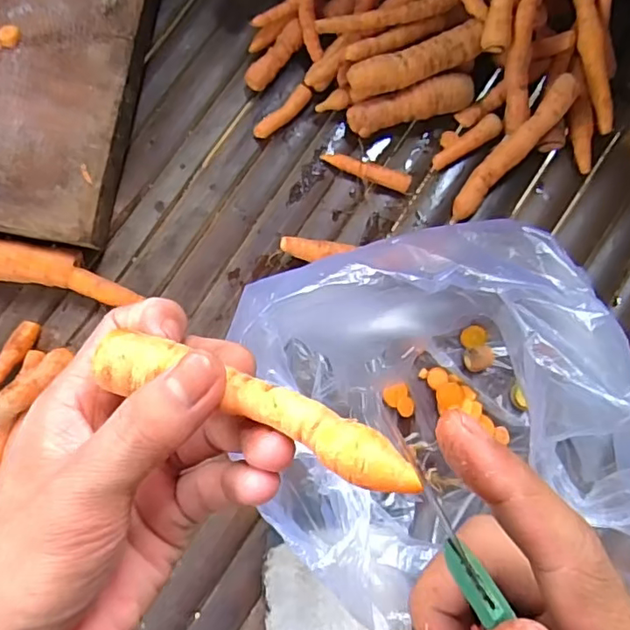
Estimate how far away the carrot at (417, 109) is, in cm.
40.5
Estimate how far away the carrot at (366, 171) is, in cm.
41.1
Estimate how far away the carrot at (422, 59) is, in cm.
38.5
